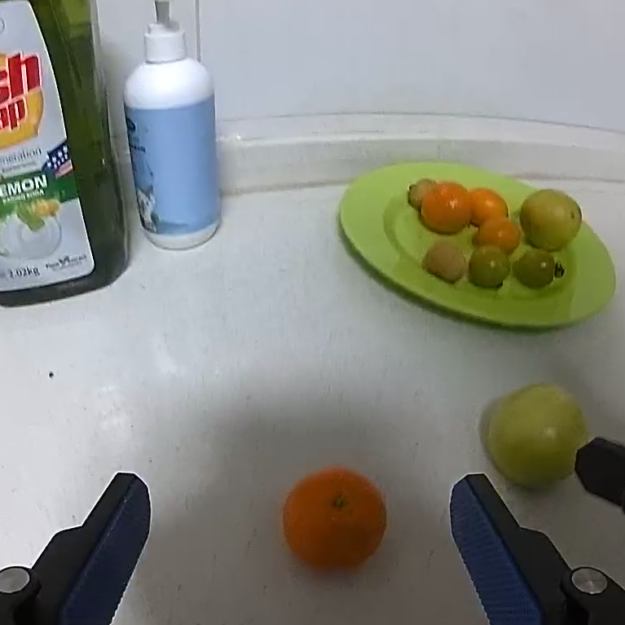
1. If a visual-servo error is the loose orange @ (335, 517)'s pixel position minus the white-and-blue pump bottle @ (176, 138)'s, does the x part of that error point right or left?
right
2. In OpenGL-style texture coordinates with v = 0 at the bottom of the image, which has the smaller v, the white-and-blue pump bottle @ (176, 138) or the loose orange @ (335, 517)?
the loose orange
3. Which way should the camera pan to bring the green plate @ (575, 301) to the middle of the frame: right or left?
right
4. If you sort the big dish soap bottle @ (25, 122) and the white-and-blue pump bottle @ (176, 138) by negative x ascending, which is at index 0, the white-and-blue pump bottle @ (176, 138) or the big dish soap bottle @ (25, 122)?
the white-and-blue pump bottle
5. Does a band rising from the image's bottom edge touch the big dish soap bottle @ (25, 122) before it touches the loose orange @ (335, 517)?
no
